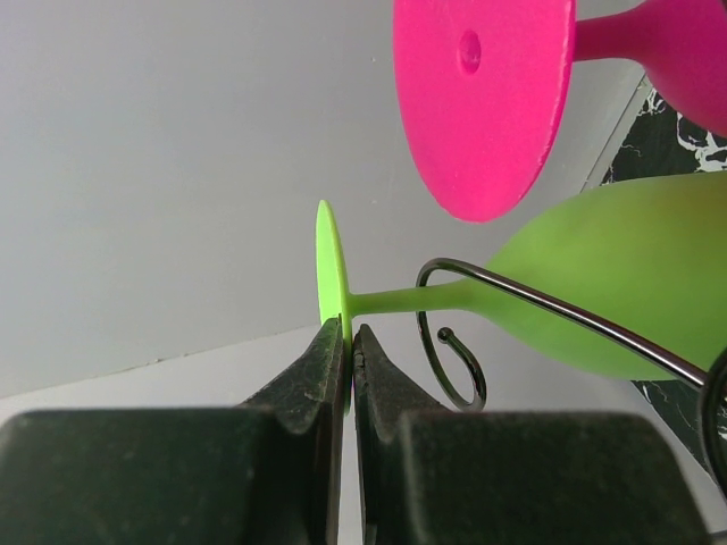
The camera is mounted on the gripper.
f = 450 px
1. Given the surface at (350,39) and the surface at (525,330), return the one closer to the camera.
The surface at (525,330)
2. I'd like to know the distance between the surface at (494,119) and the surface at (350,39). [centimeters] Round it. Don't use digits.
Twenty-nine centimetres
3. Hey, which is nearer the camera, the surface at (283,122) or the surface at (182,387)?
The surface at (283,122)
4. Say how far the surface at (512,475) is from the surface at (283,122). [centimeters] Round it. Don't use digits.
Thirty-eight centimetres
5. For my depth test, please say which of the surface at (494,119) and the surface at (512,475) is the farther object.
The surface at (494,119)
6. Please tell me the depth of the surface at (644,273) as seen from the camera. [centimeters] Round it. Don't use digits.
Thirteen centimetres
